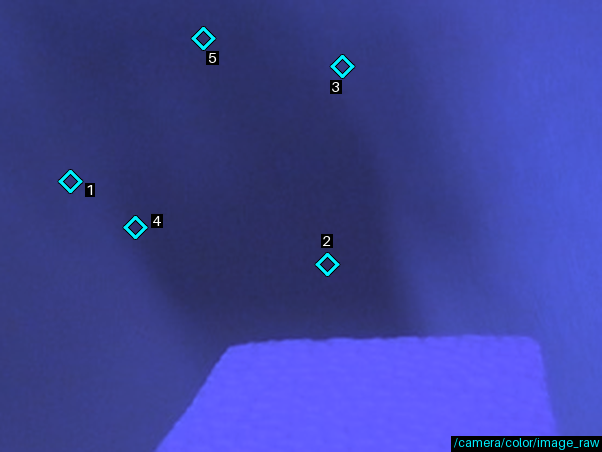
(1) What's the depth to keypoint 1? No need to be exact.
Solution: 11 inches.
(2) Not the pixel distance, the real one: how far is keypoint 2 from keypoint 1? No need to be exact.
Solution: 3 inches.
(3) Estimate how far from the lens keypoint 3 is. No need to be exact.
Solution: 10 inches.
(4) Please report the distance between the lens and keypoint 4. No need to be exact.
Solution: 11 inches.
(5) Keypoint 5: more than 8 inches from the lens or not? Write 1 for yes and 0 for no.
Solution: 1
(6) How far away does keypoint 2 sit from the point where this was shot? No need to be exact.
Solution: 10 inches.
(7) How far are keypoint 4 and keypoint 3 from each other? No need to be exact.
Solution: 3 inches.
